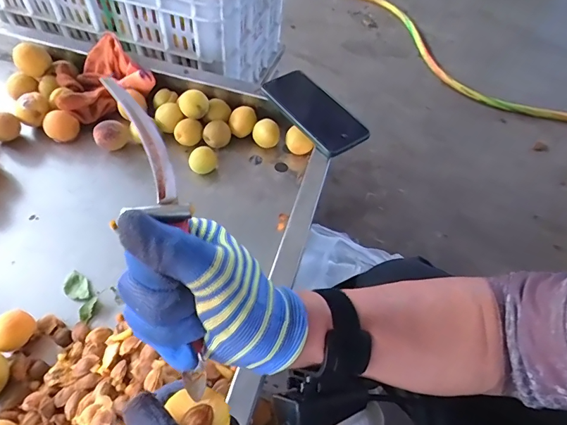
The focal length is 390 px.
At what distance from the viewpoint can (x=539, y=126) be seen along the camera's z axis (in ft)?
3.482

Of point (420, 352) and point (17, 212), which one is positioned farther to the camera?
point (17, 212)

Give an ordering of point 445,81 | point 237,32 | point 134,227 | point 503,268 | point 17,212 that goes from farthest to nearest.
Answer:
point 445,81
point 503,268
point 237,32
point 17,212
point 134,227

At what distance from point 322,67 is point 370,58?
16.5 cm

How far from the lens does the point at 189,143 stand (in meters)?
0.575

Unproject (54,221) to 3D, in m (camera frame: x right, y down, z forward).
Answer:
(-0.339, 0.014, 0.571)

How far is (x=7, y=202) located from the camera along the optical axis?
1.793 feet

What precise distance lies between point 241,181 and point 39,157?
1.040 feet

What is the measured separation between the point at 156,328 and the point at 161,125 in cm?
42.7

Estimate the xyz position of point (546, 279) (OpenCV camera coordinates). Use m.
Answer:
(0.193, 0.049, 0.296)

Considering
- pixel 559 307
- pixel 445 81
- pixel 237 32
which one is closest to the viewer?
pixel 559 307

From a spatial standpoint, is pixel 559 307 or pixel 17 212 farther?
pixel 17 212

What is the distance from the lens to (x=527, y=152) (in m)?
1.058

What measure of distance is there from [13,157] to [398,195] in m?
0.825

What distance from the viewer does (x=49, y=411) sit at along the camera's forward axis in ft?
1.144

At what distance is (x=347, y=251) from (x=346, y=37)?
0.946m

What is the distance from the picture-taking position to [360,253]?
81.4cm

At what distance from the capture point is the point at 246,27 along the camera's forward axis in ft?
2.386

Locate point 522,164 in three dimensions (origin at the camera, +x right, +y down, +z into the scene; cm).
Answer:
(62.2, -12.5, 104.9)

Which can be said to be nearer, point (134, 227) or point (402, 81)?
point (134, 227)

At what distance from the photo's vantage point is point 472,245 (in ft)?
3.145

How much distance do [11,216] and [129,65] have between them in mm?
282

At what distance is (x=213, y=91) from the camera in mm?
619
